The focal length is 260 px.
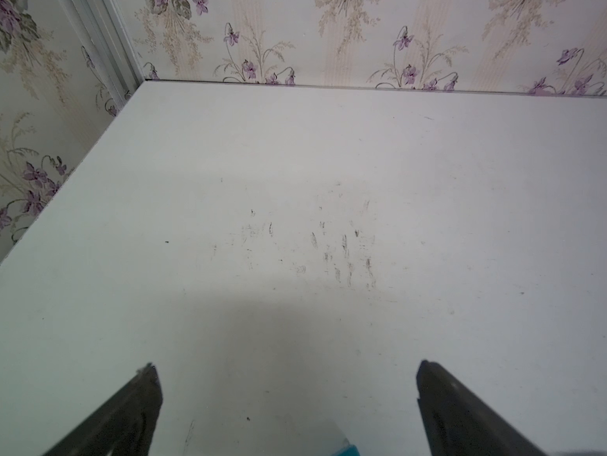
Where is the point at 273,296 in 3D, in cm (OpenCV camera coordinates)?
(-2.2, 4.7, 19.4)

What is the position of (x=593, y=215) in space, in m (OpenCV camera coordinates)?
(0.257, -0.010, 0.243)

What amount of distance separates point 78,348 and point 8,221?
0.20m

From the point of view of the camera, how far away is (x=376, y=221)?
0.23m

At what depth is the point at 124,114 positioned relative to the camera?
34.0 centimetres

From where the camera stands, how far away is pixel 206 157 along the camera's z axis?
0.28 metres

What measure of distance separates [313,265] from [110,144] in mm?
283

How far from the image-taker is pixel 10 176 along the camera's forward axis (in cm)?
25.9

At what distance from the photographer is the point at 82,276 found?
20.3 cm

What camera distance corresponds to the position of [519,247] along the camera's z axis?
0.22 m

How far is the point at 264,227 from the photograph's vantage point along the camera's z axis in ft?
0.76

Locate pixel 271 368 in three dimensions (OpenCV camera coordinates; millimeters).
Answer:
(-21, 83, 166)

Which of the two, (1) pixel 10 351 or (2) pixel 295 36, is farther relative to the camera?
(2) pixel 295 36

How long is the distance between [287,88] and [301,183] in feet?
0.61

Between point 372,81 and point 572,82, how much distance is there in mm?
264

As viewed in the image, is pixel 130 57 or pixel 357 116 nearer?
pixel 357 116

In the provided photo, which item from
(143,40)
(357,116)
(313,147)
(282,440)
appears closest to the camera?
(282,440)

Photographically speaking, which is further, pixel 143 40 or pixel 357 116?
pixel 143 40

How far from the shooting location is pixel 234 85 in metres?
0.38

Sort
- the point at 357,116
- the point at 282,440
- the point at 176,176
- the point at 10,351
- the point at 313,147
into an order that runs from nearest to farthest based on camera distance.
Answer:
1. the point at 282,440
2. the point at 10,351
3. the point at 176,176
4. the point at 313,147
5. the point at 357,116

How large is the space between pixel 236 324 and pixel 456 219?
0.20 meters

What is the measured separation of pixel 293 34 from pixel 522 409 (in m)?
0.42

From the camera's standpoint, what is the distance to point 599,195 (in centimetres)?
25.8
